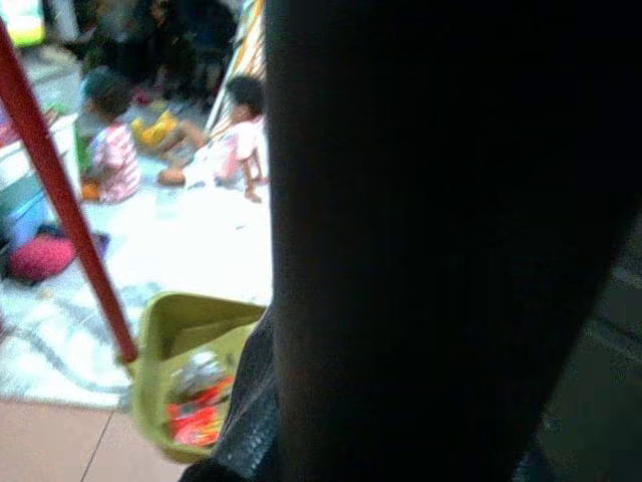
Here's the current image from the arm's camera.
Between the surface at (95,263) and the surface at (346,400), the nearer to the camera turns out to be the surface at (346,400).
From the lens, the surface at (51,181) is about 14.2 in away.
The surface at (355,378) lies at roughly 2.5 in from the camera.
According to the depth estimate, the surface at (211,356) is 25.9 in from the camera.
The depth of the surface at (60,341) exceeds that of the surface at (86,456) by 7.7 in.
